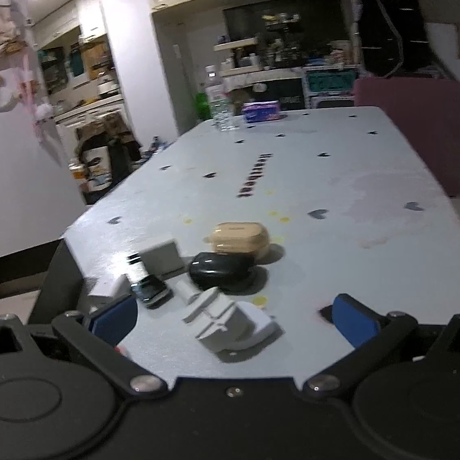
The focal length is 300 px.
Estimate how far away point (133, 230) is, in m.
0.490
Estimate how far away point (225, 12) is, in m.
2.002
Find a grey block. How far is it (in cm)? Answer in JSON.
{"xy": [161, 258], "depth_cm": 35.7}
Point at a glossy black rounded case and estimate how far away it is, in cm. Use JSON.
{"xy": [220, 270], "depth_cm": 31.8}
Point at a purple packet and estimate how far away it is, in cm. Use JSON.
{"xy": [261, 110], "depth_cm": 95.7}
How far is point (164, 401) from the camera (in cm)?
5.0
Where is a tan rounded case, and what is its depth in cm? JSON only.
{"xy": [239, 239], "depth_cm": 34.8}
